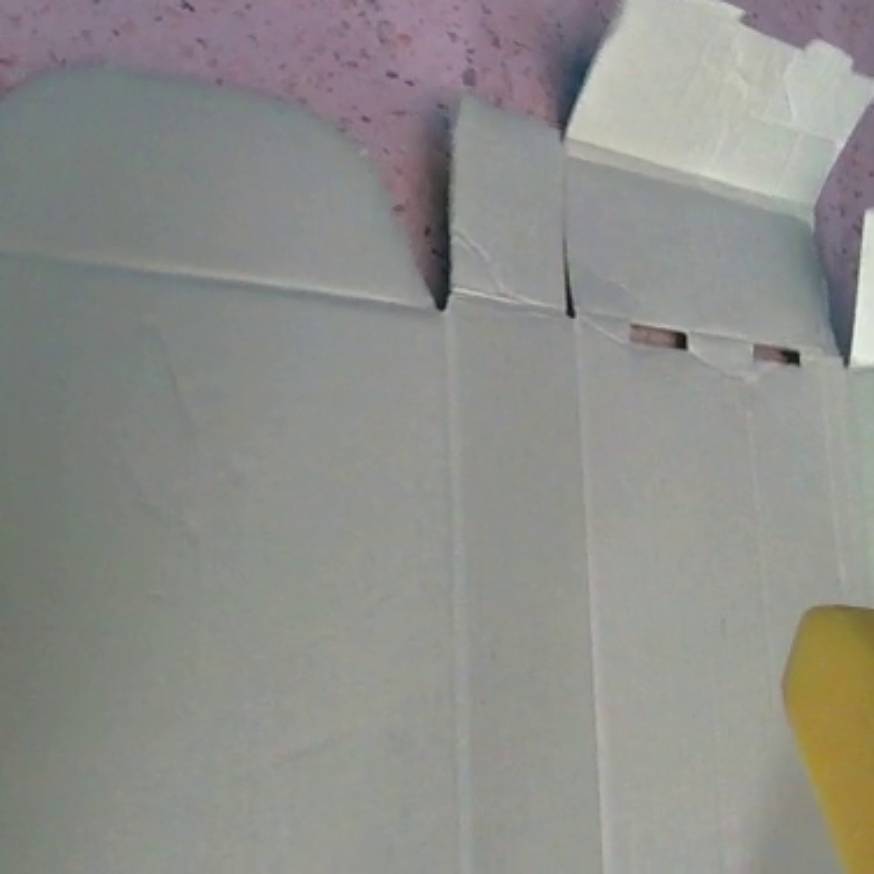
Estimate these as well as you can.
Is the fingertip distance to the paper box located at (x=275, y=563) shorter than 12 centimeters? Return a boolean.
True
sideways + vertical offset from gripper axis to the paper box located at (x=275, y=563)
Left 1.1 centimeters, down 3.8 centimeters
